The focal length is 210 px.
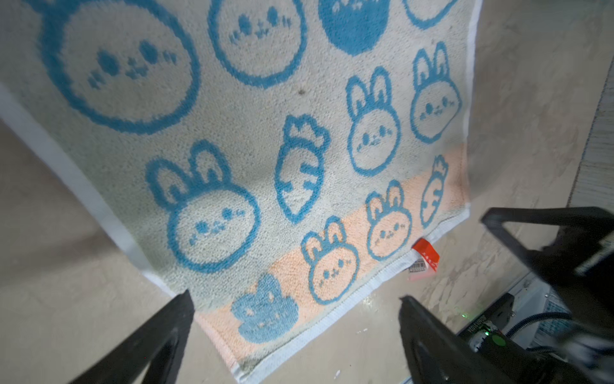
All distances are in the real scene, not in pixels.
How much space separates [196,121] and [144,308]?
10.4cm

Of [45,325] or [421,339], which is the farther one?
[45,325]

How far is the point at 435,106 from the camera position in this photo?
0.178 meters

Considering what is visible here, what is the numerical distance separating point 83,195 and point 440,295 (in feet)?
1.153

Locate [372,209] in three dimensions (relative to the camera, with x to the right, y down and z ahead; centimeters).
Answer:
(6.3, 1.8, 17.8)

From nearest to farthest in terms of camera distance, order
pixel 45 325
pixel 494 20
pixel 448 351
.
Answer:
pixel 448 351 → pixel 45 325 → pixel 494 20

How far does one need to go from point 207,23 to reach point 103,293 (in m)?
0.138

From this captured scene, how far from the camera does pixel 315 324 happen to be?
18.7 cm

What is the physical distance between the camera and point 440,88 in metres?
0.175

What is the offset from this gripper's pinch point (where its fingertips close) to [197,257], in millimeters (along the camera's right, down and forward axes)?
(-58, -11, 34)

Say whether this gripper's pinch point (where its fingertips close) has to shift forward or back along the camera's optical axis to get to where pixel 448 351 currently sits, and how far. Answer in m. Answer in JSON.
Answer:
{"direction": "back", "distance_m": 0.030}

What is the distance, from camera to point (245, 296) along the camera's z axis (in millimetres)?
149

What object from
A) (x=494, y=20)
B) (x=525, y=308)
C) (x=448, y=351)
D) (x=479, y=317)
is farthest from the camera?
(x=525, y=308)

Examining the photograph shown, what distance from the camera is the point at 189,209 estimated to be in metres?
0.119

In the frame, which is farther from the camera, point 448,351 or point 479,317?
point 479,317

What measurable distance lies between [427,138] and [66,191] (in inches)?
9.32

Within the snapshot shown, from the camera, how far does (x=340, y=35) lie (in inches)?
5.06

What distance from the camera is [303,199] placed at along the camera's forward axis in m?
0.148

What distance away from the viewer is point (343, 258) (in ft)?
0.589

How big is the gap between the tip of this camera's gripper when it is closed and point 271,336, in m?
0.098

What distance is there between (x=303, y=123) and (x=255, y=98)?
0.104 feet

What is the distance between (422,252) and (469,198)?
0.281ft

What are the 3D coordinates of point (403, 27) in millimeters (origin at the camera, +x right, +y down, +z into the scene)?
(72, -100, 145)

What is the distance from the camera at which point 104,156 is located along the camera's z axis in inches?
3.84

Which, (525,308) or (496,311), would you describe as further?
(525,308)

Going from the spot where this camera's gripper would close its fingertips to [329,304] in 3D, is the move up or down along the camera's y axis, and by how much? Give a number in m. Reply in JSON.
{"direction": "down", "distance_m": 0.046}

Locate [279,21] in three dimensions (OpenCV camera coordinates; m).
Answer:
(-0.009, -0.081, 0.113)
